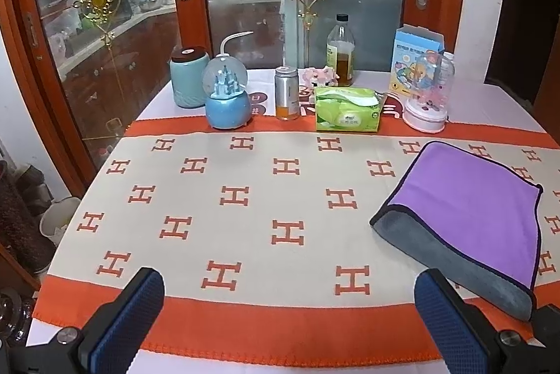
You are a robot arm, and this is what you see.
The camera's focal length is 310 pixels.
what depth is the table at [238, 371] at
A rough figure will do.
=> 31 cm.
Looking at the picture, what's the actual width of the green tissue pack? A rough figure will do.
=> 14 cm.
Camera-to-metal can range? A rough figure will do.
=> 65 cm.
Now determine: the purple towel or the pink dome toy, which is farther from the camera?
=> The pink dome toy.
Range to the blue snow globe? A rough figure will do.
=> 62 cm.
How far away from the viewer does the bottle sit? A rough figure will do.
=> 74 cm.
